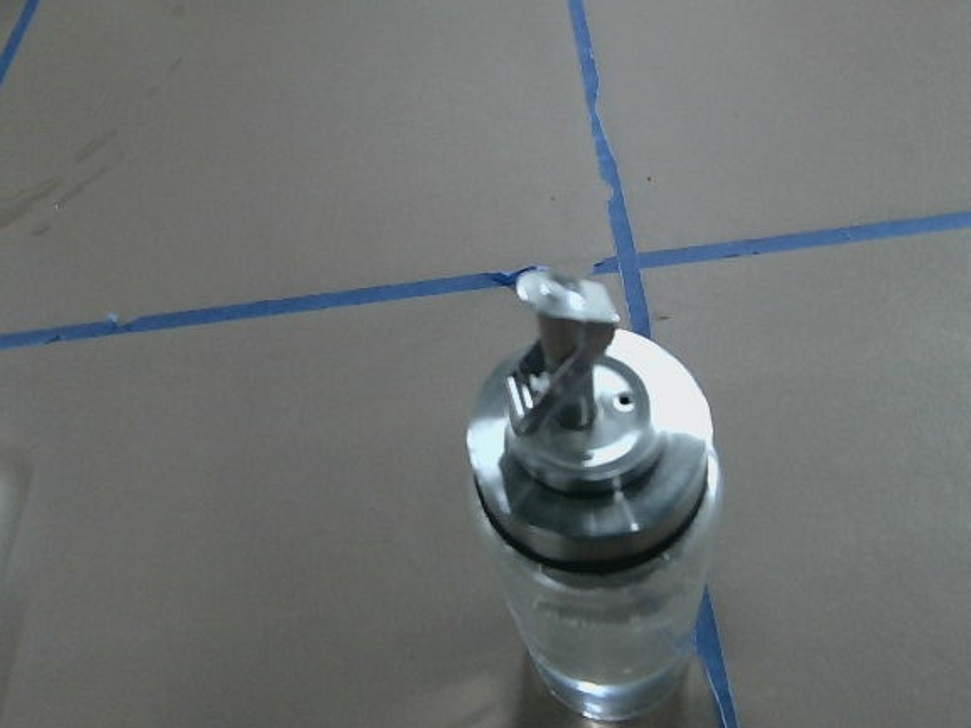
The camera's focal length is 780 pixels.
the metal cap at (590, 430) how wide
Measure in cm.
5.0 centimetres.
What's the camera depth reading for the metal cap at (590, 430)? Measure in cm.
15.4 centimetres.
